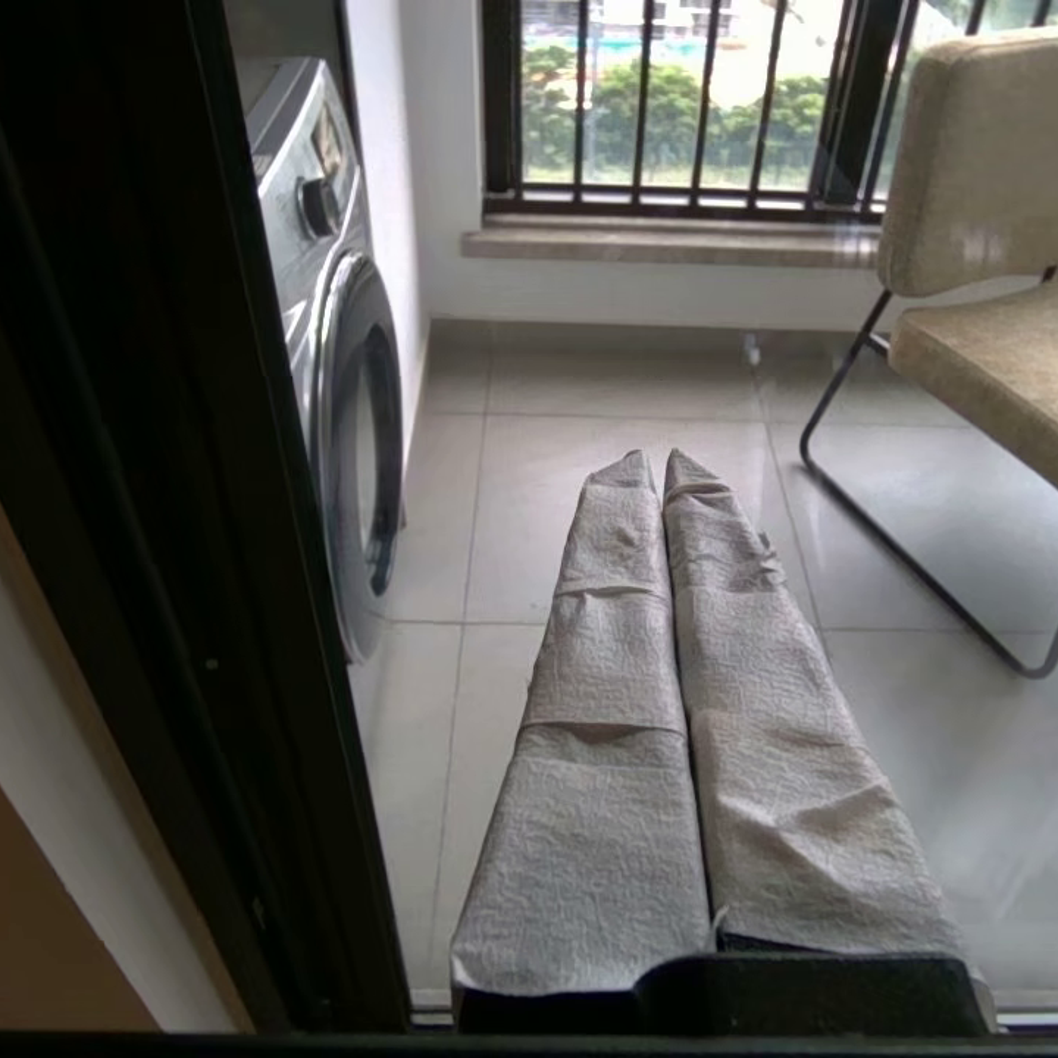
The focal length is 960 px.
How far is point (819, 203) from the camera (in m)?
2.024
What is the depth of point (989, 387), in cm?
141.8
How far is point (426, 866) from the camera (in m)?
1.237
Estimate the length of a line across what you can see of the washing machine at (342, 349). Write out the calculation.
Real span ≈ 62.3 cm
Edge pixels: (288, 59), (387, 590)
Span in pixels = √((387 - 288)² + (590 - 59)²) = 540 px
